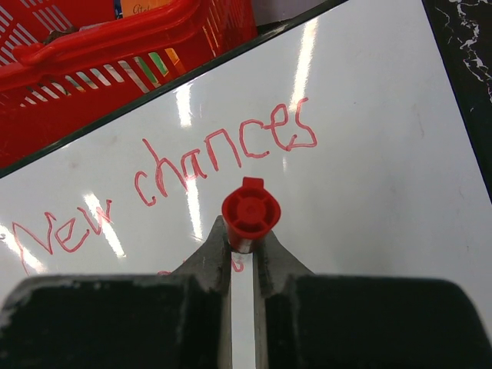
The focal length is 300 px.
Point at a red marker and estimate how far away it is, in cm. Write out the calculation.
Position in the image: (250, 209)
Edge pixels: (229, 195), (267, 233)
Apparent size = √((267 - 229)² + (233 - 195)²) = 54 px
True size ≈ 1.3 cm
Distance = focal length × true size / apparent size = 300 × 1.3 / 54 = 7.2 cm
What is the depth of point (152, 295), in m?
0.034
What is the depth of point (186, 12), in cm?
20.6
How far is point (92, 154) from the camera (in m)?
0.215
